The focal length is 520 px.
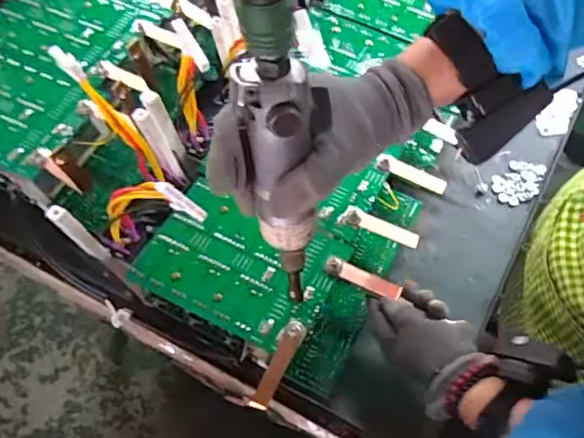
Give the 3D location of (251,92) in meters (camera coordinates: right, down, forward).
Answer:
(-0.018, -0.067, 0.282)

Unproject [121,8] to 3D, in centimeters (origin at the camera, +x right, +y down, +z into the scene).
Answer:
(-19.9, -25.6, 68.4)

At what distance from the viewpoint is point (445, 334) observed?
0.481 metres

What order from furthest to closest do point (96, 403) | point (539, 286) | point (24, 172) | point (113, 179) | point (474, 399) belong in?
point (96, 403) > point (113, 179) > point (24, 172) > point (539, 286) > point (474, 399)

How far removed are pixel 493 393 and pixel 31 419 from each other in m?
1.249

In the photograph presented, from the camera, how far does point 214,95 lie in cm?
60.7

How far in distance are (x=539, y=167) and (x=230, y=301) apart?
17.58 inches

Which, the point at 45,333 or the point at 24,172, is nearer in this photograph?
the point at 24,172

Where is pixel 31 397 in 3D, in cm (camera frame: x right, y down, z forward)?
(-60.7, 43.1, 136.9)

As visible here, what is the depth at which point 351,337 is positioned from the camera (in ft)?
1.818

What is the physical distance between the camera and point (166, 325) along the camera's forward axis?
61.8 centimetres

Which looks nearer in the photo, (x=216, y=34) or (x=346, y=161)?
(x=346, y=161)

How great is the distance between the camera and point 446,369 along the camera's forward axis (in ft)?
1.435

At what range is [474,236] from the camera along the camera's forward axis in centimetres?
64.3

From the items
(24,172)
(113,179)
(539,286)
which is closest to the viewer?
(539,286)

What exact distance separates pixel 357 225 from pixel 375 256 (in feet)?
0.304

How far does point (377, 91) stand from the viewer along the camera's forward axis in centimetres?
33.6

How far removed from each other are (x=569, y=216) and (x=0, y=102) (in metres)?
0.610

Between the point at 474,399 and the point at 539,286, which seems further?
the point at 539,286

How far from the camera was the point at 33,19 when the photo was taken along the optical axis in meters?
0.690

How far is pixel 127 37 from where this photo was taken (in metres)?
0.659
